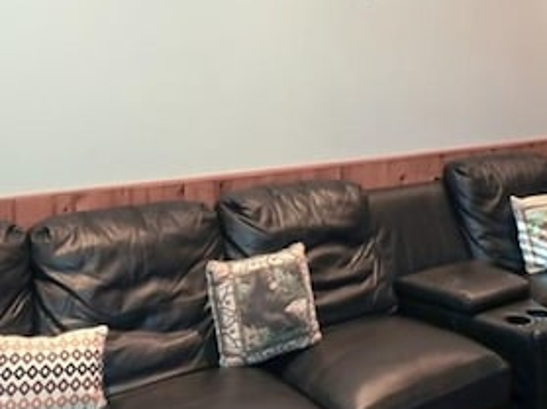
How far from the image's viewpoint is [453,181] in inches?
131

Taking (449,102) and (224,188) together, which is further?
(449,102)

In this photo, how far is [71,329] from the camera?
7.14 feet

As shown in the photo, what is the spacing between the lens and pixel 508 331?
95.1 inches

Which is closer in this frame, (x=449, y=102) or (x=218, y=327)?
(x=218, y=327)

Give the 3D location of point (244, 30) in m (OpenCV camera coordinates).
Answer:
(-0.12, -0.74, 2.87)

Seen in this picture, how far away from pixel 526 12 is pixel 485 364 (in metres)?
2.40

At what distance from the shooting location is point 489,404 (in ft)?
7.21

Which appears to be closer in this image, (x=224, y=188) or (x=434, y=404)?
(x=434, y=404)

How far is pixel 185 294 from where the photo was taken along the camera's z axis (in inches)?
93.6

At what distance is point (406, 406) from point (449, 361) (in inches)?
10.1

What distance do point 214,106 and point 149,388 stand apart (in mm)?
1195

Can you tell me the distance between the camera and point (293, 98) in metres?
3.03

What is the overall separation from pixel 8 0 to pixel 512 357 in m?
2.17

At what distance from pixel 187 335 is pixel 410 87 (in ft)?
5.87

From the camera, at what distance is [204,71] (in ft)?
9.16

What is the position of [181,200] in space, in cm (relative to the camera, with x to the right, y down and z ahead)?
(-35, -2, 261)

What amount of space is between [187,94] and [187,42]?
21 centimetres

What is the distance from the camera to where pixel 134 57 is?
8.65 feet

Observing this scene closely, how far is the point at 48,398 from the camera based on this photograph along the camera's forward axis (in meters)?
1.97

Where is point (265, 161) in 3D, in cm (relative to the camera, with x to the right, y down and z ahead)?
(-3, -19, 299)

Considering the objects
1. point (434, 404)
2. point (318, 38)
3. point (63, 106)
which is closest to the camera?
point (434, 404)

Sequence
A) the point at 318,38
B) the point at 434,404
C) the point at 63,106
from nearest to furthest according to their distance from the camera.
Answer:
the point at 434,404
the point at 63,106
the point at 318,38
